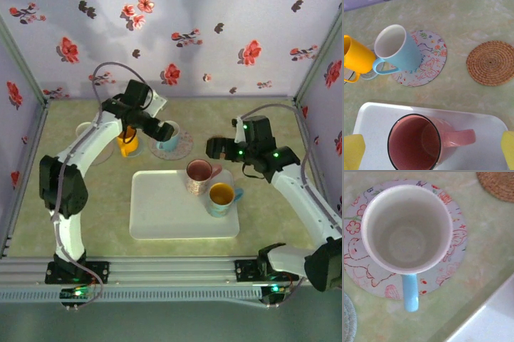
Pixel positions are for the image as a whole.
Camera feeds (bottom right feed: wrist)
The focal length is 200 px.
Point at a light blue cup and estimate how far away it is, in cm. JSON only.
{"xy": [406, 229], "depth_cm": 28.5}
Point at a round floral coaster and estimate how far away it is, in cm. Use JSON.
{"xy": [451, 262], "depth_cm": 28.2}
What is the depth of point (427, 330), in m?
0.263
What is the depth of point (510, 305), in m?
0.275
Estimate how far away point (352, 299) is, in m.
0.262
